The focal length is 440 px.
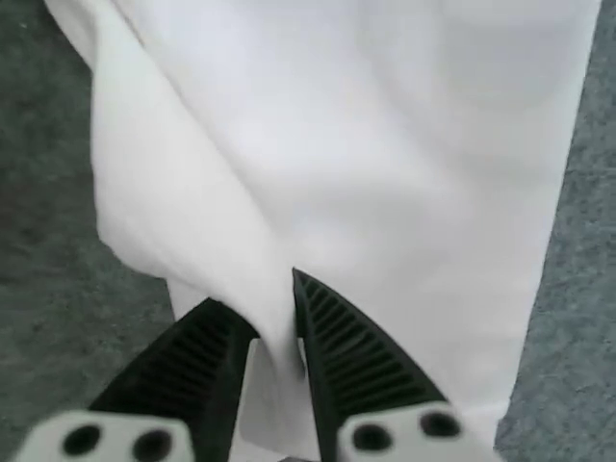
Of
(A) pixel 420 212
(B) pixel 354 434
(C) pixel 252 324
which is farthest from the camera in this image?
(A) pixel 420 212

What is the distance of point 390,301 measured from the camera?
15.7cm

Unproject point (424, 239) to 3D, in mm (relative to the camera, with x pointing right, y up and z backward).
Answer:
(42, -4, -149)

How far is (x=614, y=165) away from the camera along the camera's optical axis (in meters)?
0.153

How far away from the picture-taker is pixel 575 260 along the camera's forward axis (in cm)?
16.9

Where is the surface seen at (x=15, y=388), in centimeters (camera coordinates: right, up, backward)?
(-10.8, -6.1, -16.4)

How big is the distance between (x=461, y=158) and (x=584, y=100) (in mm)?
45

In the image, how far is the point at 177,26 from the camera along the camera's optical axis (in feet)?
0.378

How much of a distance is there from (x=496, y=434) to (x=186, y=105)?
20.1 centimetres

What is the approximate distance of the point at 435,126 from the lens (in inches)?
5.30

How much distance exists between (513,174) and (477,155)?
0.017 m

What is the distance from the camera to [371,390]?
87 millimetres

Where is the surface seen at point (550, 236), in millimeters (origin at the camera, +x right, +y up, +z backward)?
(92, -3, -162)

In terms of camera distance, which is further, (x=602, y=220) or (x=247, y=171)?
(x=602, y=220)

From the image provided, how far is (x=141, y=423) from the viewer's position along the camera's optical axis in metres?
0.074

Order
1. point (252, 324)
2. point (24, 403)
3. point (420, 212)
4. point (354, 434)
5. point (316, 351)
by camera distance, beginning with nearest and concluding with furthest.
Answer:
point (354, 434)
point (316, 351)
point (252, 324)
point (420, 212)
point (24, 403)

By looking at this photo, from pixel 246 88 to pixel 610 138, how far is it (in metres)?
0.123

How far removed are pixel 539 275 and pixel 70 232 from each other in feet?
0.554

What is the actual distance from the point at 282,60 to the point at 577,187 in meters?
0.113

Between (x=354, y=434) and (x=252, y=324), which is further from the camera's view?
(x=252, y=324)

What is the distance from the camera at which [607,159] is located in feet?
0.498

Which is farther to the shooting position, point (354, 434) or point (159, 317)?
point (159, 317)

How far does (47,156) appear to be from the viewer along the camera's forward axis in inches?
5.11
